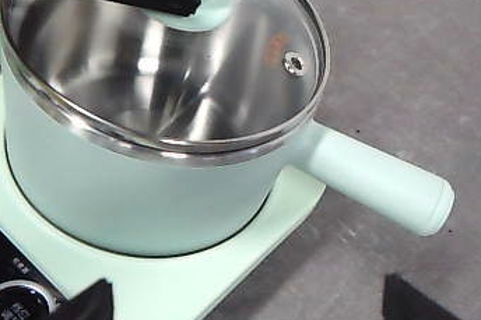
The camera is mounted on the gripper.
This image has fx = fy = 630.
Q: How far in front of the end effector tip, along its axis, is the pot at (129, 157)? Reply in plain English.
A: The along-axis distance from the fingertips to the pot works out to 134 millimetres.
Q: The pot: left or right of the hand? Reply in plain English.
A: To grasp the pot, the jaws have to slide left.
